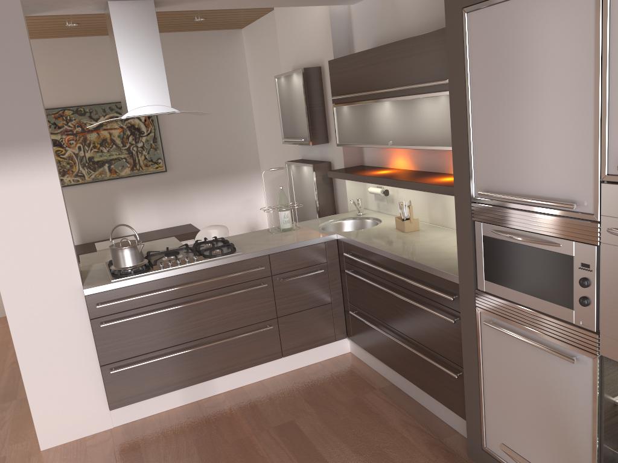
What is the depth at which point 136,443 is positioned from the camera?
120 inches

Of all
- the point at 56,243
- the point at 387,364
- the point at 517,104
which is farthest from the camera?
the point at 387,364

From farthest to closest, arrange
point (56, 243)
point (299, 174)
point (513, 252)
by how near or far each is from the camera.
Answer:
point (299, 174) > point (56, 243) > point (513, 252)

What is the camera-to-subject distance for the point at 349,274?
3.51 metres

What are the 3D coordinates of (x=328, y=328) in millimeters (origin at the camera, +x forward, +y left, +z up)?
(3661, -130, -663)

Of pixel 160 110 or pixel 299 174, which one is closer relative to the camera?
pixel 160 110

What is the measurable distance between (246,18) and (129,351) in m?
3.75

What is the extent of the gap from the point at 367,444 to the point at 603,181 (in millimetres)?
1803

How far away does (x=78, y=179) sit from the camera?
562 centimetres

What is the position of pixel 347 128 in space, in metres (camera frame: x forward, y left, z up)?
(3.68, -0.27, 0.71)

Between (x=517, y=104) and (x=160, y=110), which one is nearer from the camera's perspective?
(x=517, y=104)

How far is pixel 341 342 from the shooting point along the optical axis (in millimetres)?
3819

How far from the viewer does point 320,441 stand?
2.87m

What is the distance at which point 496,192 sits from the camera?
2105 mm

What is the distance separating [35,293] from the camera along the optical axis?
294 cm

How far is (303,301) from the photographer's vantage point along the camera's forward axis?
3.55m

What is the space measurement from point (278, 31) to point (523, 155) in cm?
341

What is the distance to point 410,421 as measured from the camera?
9.71ft

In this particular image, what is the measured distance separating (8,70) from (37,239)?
88 cm

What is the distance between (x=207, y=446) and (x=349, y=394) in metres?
0.90

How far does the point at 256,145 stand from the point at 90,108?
1.86 m

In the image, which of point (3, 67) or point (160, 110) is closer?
point (3, 67)

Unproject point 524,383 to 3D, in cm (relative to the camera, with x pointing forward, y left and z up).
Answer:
(217, -87, -62)
